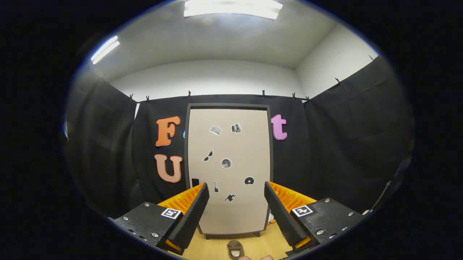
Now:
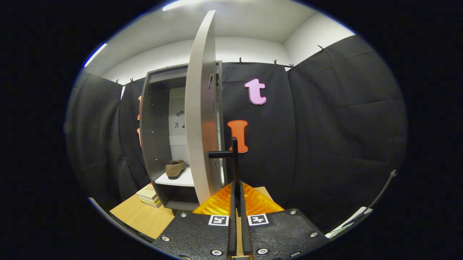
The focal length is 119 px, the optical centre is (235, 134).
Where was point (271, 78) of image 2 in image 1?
[291, 112]
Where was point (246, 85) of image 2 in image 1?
[271, 121]
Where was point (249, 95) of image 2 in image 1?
[273, 131]
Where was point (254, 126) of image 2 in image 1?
[276, 161]
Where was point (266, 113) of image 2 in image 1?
[286, 148]
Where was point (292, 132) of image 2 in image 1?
[306, 162]
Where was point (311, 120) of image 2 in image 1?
[322, 151]
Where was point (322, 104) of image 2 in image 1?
[332, 137]
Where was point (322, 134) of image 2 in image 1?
[332, 163]
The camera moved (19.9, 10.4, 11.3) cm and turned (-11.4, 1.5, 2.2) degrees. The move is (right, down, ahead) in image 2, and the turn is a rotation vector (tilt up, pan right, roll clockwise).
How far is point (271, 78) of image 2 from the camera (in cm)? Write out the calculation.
Match in image 1: (291, 112)
Lens distortion: too large to triangulate
Depth ≈ 92.9 cm
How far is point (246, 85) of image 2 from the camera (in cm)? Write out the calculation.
Match in image 1: (271, 121)
Lens distortion: too large to triangulate
Depth ≈ 90.4 cm
